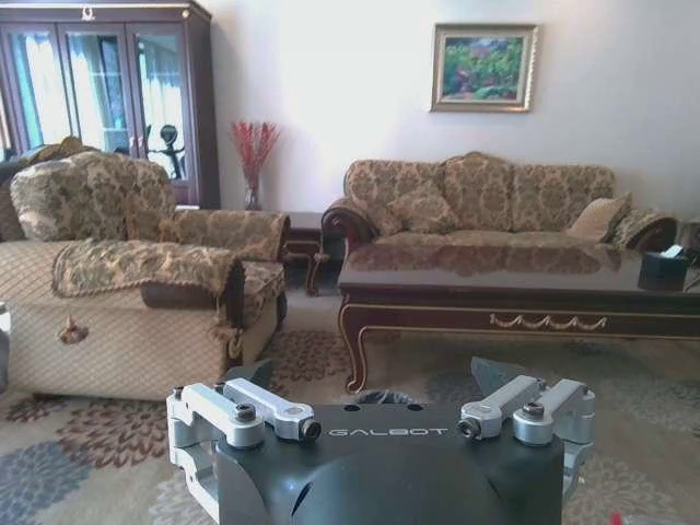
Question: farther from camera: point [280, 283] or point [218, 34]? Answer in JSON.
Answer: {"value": "point [218, 34]"}

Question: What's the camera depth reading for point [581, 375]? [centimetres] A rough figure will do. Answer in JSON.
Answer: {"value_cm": 199}

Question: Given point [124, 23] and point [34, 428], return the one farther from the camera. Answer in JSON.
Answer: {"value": "point [124, 23]"}

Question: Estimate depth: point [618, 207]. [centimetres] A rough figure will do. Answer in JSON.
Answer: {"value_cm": 281}

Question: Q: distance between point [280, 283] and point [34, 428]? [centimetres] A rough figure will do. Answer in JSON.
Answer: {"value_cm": 112}

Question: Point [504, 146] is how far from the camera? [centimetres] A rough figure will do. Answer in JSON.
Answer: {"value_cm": 347}

